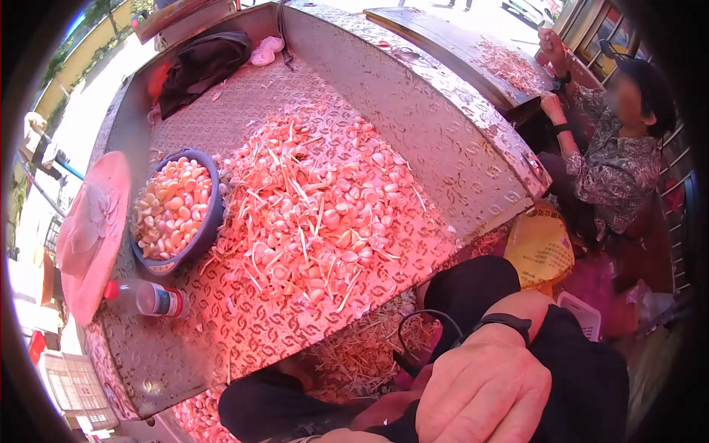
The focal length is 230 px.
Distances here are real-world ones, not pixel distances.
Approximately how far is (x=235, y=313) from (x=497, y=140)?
22.10 inches

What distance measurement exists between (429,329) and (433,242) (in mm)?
406

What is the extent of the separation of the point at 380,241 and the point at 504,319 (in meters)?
0.28

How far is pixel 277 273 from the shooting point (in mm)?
399

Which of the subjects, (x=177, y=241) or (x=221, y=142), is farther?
(x=221, y=142)

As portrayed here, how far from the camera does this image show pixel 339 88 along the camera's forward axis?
57.5 cm

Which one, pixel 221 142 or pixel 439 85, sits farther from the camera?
pixel 221 142

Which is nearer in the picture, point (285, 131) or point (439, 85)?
point (439, 85)

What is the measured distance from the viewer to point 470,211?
0.39 meters

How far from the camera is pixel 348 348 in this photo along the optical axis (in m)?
0.64

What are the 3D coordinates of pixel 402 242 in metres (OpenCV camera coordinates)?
(0.098, 0.024, 0.448)

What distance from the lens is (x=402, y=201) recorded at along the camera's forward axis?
0.46 metres

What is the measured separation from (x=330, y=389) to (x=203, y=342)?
18.88 inches

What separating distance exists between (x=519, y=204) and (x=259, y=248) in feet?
1.47

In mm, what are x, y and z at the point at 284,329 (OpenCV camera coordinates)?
(-129, 187, 389)

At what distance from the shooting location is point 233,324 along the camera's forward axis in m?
0.39

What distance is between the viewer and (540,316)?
17.9 centimetres

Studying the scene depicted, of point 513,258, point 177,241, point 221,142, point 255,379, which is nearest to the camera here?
point 177,241

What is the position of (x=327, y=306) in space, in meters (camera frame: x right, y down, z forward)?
(-0.047, 0.142, 0.404)

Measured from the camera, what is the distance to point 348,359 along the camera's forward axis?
0.64 m

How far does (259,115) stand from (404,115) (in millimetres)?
427

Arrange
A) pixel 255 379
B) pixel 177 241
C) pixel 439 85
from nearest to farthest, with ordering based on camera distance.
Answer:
pixel 439 85, pixel 177 241, pixel 255 379

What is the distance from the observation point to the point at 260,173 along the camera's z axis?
0.43m
